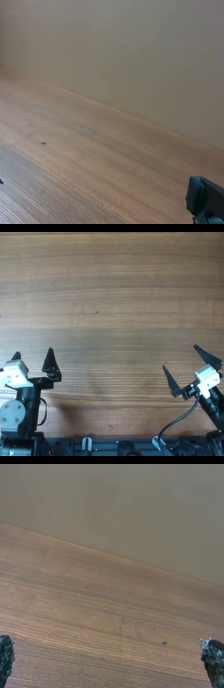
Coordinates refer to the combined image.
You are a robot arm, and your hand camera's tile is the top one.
> depth check: point [35, 11] beyond the plain beige wall @ [147, 56]?
A. No
B. Yes
B. Yes
> Say the depth of point [122, 142].
A. 20.0 in
B. 29.1 in
C. 42.3 in
A. 20.0 in
> need distance point [98, 80] to the plain beige wall @ [147, 56]
A. 7.4 in
B. 10.4 in
C. 5.2 in
A. 7.4 in
> Verify: point [58, 163] has smaller depth from the camera than point [216, 191].
A. No
B. Yes
A. No
> Is the distance from the camera to point [98, 80] greater than the distance to point [201, 116]?
A. Yes
B. No
A. Yes
> Depth of point [172, 63] from the viewer?
A. 6.0 in
B. 23.0 in
C. 11.7 in
D. 44.9 in
B. 23.0 in
